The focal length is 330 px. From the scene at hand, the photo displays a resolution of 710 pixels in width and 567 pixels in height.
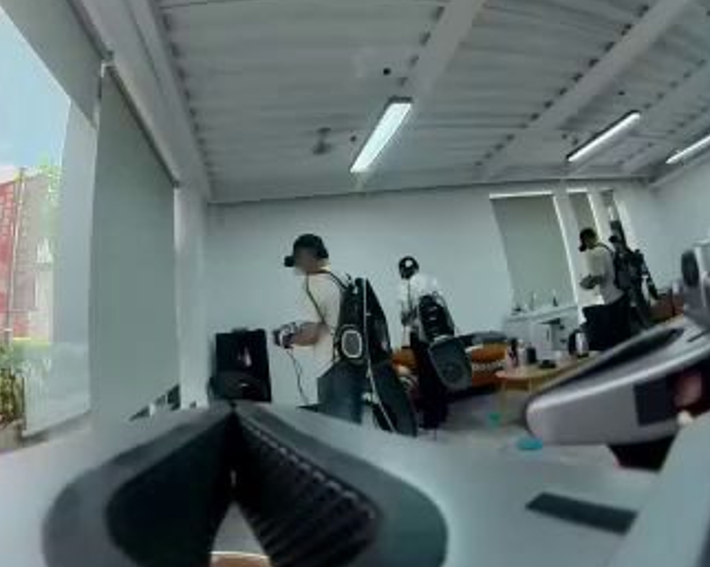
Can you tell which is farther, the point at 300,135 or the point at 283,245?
the point at 283,245

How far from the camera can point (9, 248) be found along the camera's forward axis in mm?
624

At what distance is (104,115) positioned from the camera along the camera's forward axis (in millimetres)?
1204

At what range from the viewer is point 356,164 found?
3.234m

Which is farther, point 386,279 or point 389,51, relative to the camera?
point 386,279

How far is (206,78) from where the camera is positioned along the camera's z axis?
1967mm

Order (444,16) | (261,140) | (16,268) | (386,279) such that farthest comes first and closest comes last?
(386,279), (261,140), (444,16), (16,268)

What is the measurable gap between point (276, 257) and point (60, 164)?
3210mm

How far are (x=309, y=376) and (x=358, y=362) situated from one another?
2.465 m

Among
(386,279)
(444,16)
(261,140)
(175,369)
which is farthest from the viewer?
(386,279)

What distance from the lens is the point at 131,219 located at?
1.627m

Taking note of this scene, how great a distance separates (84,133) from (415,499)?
5.485 feet

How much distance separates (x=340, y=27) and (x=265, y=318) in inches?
123.26

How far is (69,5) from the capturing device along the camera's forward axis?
765 mm

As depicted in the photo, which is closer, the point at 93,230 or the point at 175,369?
the point at 93,230

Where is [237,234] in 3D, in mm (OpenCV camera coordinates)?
(-1451, -603, 3972)

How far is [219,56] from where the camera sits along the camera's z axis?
5.913 feet

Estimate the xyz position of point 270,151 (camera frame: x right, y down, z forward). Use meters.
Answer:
(-0.830, -1.395, 3.258)

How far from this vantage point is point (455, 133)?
3.738 metres

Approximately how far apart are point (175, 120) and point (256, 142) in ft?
3.461

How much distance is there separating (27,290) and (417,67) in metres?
2.860

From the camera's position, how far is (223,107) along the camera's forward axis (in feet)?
7.697

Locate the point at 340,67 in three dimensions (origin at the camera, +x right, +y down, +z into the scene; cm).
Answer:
(-1.0, -160.9, 226.0)
